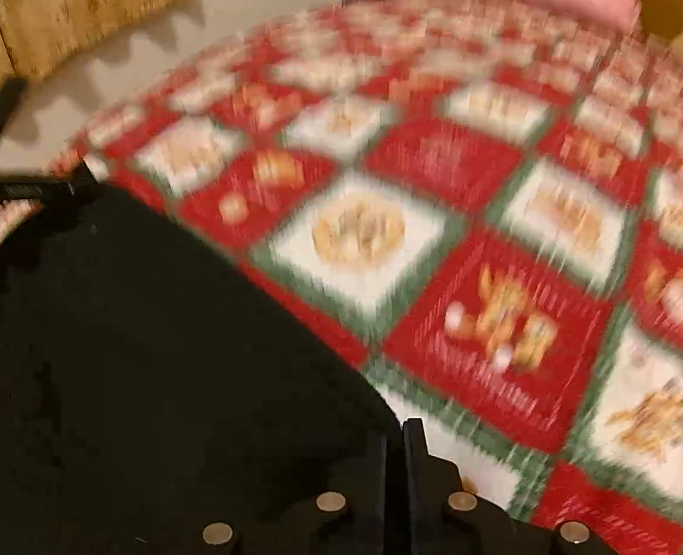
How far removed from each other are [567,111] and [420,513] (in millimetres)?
362

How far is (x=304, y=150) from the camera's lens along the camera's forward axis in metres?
0.264

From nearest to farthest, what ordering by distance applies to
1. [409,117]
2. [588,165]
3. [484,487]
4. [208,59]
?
[484,487], [588,165], [409,117], [208,59]

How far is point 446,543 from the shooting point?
2.36 inches

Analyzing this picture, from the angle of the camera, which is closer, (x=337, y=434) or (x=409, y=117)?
(x=337, y=434)

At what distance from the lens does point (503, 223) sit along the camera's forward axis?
194 mm

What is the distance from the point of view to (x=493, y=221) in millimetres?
196

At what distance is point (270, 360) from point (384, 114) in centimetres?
22.2

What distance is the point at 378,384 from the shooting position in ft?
0.490

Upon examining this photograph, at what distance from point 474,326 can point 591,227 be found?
11.2 cm

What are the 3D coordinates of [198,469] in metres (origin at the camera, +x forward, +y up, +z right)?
(0.127, -0.075, -0.061)

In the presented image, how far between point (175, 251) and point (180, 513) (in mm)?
142

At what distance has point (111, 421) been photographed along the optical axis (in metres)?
0.143

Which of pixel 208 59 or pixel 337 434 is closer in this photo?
pixel 337 434

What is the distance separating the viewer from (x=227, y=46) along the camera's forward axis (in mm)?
578

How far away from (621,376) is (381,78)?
1.112 feet

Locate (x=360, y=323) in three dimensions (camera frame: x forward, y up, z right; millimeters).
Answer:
(168, -21, 9)

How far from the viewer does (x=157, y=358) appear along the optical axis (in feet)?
0.528

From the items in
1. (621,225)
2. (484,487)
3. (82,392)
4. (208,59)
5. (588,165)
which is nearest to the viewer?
(484,487)

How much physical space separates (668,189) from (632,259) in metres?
0.124

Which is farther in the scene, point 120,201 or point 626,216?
point 120,201

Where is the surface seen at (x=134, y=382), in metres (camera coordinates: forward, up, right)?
(0.155, -0.047, -0.104)

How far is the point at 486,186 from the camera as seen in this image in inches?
8.40
